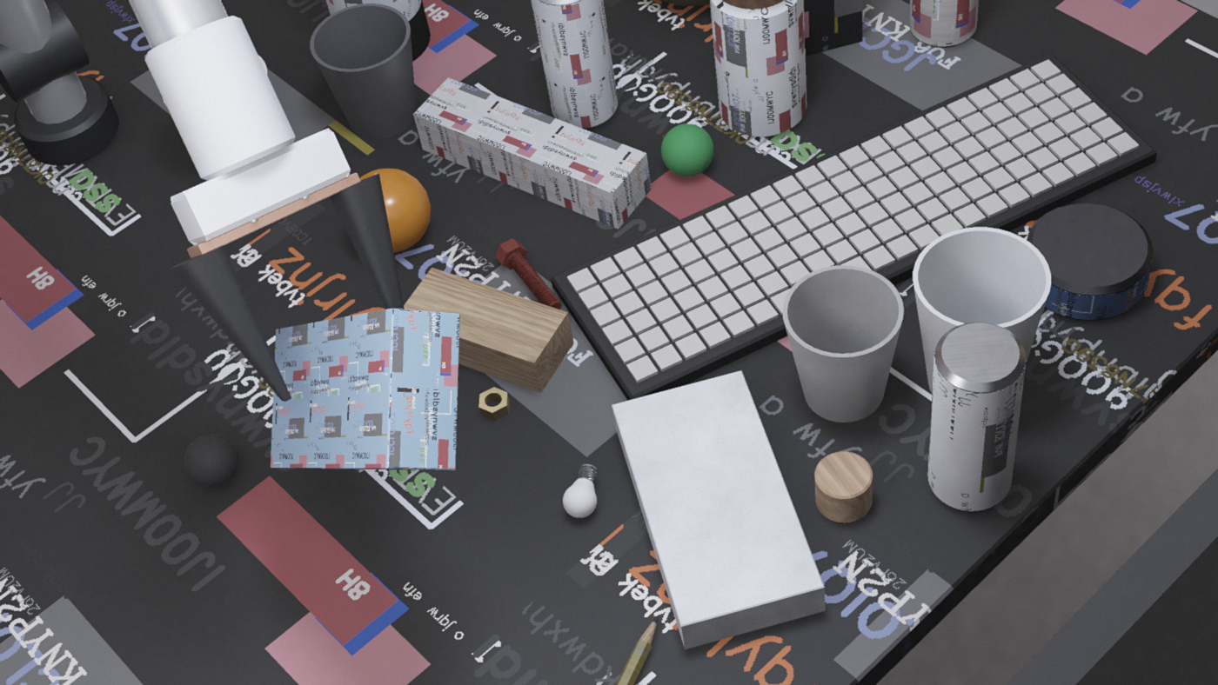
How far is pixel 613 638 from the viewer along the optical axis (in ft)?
3.545

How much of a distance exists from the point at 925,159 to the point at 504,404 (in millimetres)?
366

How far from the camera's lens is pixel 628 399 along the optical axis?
118.9cm

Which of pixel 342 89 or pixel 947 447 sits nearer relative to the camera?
pixel 947 447

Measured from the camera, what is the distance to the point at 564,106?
135.1 centimetres

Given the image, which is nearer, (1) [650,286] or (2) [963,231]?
(2) [963,231]

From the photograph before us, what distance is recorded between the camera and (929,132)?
1304mm

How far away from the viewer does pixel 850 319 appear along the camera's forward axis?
45.92 inches

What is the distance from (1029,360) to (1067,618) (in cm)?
79.7

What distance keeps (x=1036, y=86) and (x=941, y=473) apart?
379 mm

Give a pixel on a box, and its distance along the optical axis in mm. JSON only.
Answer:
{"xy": [717, 510], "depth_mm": 1096}

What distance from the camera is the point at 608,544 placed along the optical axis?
1.124m

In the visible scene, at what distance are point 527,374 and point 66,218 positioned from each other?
1.407ft

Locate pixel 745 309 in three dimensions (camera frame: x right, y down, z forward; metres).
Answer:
(0.096, -0.024, 1.218)

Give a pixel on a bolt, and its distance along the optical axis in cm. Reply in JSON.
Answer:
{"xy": [518, 262], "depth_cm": 126.9}

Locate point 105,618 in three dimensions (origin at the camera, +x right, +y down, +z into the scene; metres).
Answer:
(-0.328, 0.180, 1.132)

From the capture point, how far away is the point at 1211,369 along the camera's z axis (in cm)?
207.5

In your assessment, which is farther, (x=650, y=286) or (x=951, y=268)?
(x=650, y=286)

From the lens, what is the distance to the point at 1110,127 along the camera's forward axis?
50.54 inches
